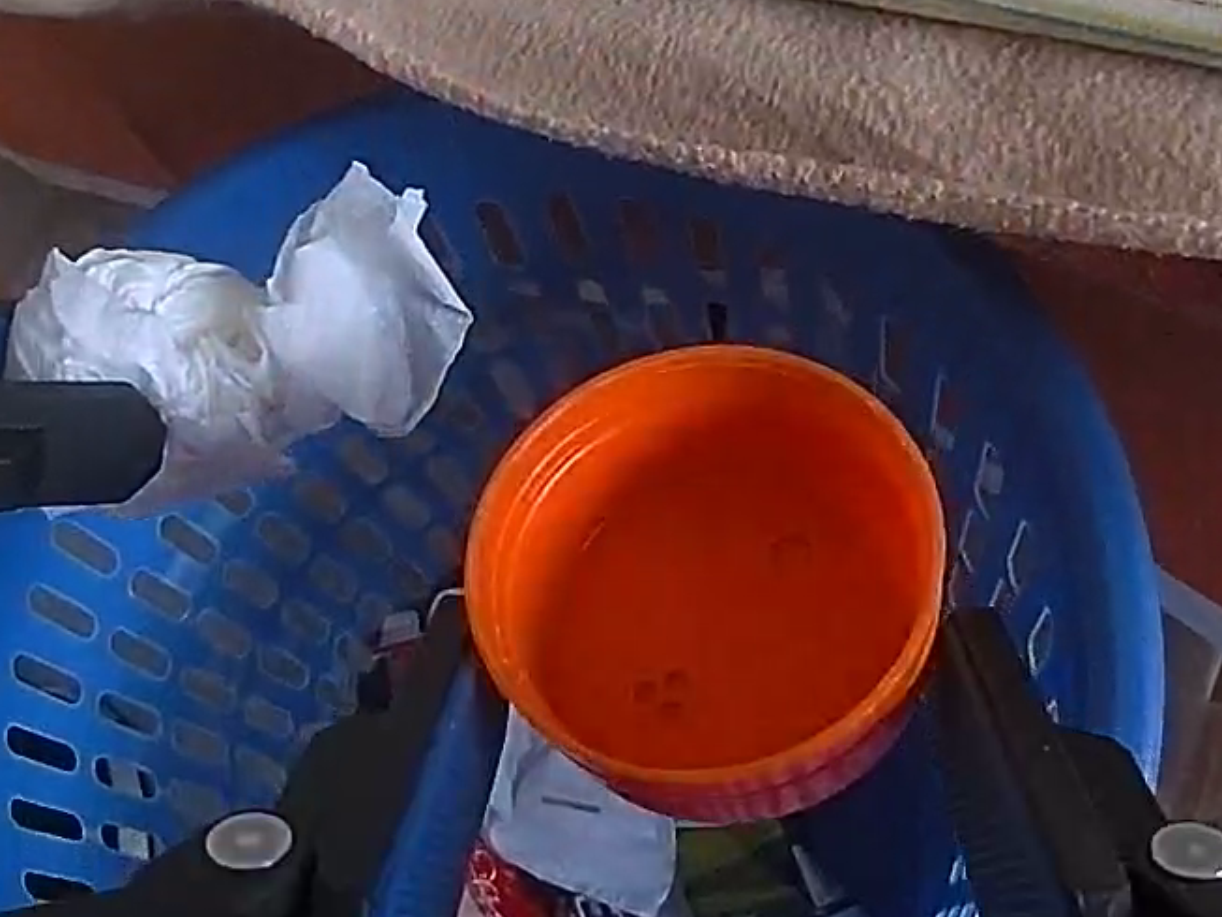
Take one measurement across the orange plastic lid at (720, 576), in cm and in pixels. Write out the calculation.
Physical size: about 4.5 cm
Edge pixels: (513, 442), (913, 702)
Size in the image = sqrt((913 - 513)^2 + (702 - 442)^2) = 477 px
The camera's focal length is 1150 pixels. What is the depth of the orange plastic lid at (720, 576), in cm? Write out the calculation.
Distance = focal length * physical size / size in the image = 1150 * 4.5 / 477 = 10.8 cm
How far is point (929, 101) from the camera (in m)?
0.15
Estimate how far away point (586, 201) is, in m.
0.26
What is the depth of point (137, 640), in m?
0.26
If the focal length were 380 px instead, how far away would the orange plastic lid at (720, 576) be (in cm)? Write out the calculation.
Distance = focal length * physical size / size in the image = 380 * 4.5 / 477 = 3.6 cm
